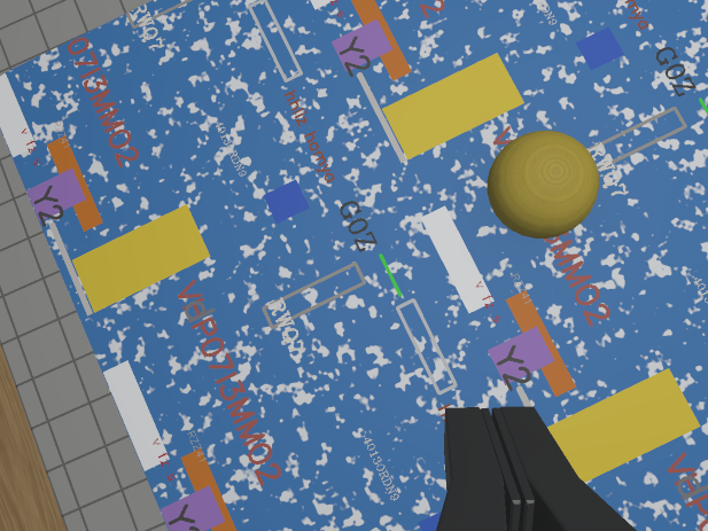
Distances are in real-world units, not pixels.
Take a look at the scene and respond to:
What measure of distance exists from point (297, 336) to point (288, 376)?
0.058ft

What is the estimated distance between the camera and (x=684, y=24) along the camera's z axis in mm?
263

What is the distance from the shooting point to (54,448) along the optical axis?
261 millimetres

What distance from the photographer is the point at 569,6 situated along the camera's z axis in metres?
0.27

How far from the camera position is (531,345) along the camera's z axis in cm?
25.2

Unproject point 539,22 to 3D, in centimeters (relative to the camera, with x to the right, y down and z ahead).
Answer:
(8.4, -11.0, 26.8)

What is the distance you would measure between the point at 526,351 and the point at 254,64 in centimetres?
17.7

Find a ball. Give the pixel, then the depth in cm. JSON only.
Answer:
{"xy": [543, 184], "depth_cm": 21.7}

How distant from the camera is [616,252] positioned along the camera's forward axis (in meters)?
0.25

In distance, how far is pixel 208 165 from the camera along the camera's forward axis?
0.887ft

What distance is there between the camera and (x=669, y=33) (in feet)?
0.86

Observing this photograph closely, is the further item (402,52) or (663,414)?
(402,52)

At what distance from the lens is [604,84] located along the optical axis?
0.26 m

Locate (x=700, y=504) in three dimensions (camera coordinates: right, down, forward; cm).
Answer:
(14.1, 9.7, 24.1)

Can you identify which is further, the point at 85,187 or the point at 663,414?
the point at 85,187

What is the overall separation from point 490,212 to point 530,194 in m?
0.04

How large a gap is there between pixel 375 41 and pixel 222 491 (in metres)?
0.21
